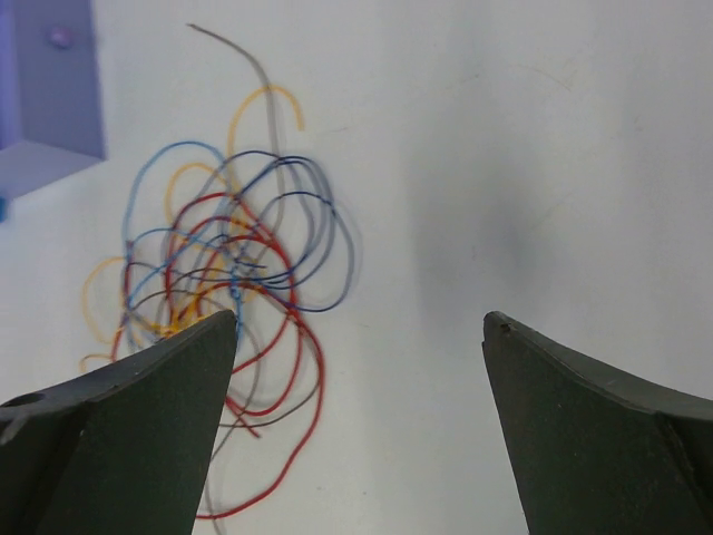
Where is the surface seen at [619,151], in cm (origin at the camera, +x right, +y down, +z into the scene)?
(14.2, -6.6, 23.7)

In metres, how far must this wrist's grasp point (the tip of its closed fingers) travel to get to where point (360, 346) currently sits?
0.155

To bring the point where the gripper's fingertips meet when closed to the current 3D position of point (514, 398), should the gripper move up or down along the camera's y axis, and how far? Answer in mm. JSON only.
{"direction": "down", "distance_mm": 18}

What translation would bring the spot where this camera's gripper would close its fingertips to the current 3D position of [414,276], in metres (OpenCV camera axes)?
(0.036, -0.013, 0.136)

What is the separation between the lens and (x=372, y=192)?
0.299 m

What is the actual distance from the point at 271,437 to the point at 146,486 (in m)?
0.257

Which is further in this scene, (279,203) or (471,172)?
(279,203)

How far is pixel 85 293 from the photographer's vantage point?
1.405ft

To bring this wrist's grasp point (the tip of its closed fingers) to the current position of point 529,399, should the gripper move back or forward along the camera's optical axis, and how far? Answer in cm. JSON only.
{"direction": "back", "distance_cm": 4.1}

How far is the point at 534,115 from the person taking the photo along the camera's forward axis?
0.841 ft

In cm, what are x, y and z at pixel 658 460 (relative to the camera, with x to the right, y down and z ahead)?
(4.2, 2.7, 6.1)

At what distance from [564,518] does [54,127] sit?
0.463 metres

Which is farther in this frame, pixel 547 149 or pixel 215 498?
pixel 215 498

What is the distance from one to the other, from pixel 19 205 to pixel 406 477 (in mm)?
503

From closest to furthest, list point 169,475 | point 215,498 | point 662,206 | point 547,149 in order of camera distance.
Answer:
1. point 169,475
2. point 662,206
3. point 547,149
4. point 215,498

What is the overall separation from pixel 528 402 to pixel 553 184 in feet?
0.585

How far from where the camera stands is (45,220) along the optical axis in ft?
1.513

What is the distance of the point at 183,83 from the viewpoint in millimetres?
380

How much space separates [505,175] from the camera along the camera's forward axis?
0.861 ft

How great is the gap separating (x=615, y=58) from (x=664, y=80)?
28 mm

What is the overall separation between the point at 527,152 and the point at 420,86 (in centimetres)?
8.4

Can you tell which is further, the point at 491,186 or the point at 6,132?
the point at 6,132

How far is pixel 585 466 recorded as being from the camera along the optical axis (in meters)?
0.082

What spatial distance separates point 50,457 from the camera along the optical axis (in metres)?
0.061

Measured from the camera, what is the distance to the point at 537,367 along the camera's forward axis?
4.07 inches

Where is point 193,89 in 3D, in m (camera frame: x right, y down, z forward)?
(-0.146, -0.156, 0.374)

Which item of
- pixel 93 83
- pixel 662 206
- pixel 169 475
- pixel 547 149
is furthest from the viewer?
pixel 93 83
